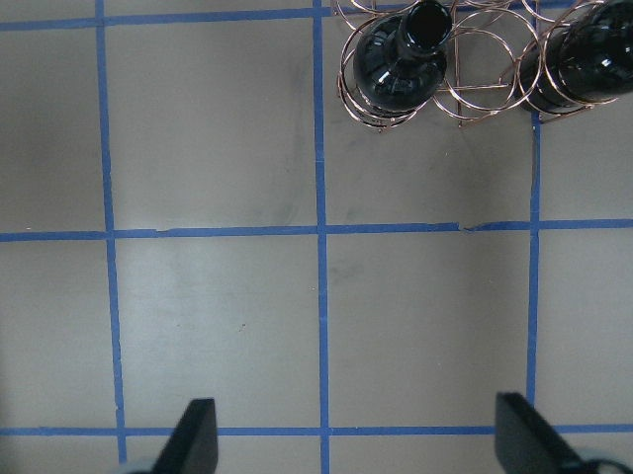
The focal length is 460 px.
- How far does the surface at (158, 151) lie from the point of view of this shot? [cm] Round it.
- 52 cm
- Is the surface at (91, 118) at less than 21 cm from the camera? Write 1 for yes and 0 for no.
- 0
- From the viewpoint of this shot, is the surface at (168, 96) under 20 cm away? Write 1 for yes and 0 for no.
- 0
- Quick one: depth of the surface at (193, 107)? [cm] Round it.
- 52 cm
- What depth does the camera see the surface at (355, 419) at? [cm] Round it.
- 54 cm
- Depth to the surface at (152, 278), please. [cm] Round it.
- 53 cm
